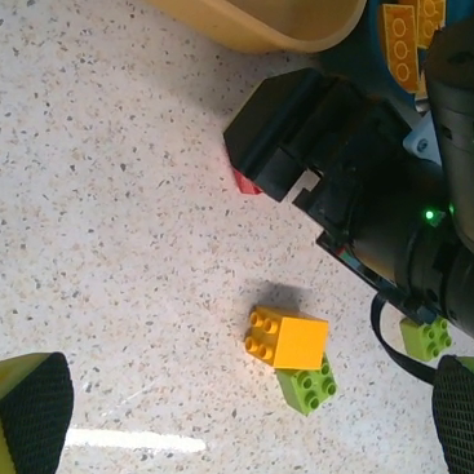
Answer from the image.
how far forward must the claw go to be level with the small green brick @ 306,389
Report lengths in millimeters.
The small green brick @ 306,389: 169 mm.
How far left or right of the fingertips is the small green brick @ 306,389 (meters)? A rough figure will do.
0.04 m to the right, roughly.
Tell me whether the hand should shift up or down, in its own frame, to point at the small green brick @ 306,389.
It's down in the gripper's frame.
